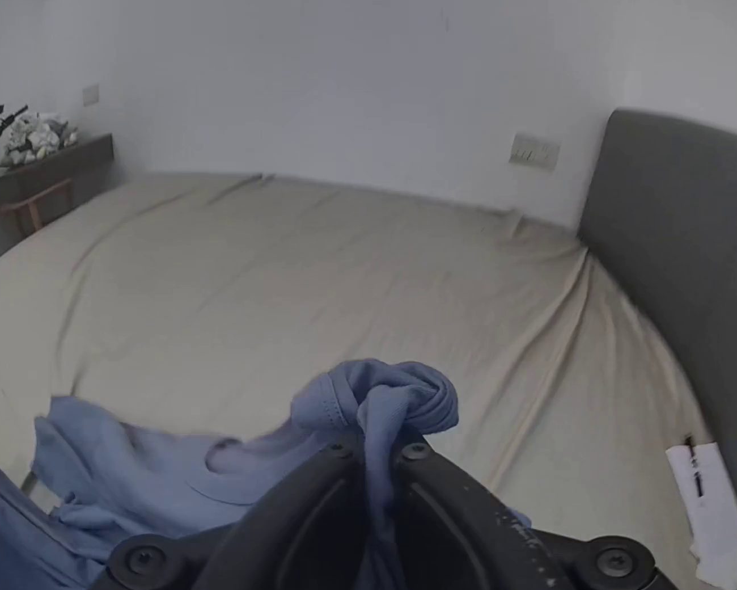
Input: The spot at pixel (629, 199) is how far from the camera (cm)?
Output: 69 cm, roughly.
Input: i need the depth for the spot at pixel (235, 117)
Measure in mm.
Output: About 1100 mm.
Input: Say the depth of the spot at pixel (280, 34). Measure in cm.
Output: 89 cm, roughly.
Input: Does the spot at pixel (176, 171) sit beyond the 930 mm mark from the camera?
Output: Yes.
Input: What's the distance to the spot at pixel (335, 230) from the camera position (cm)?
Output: The depth is 87 cm.
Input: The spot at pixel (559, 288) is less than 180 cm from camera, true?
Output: Yes.
